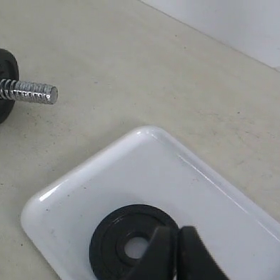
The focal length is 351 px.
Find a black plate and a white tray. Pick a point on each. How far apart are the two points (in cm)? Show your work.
Black plate: pixel (114, 251), depth ≈ 34.9 cm
White tray: pixel (239, 236), depth ≈ 37.7 cm
Offset across the image ≈ 12.8 cm
Depth offset = 37.7 − 34.9 = 2.8 cm
Total distance = √(offset across the image² + depth offset²) = √(12.8² + 2.8²) = 13.1 cm
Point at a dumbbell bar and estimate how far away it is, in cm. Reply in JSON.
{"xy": [25, 90], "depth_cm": 41.8}
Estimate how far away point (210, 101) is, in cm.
50.8
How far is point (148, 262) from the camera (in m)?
0.090
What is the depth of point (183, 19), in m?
0.620
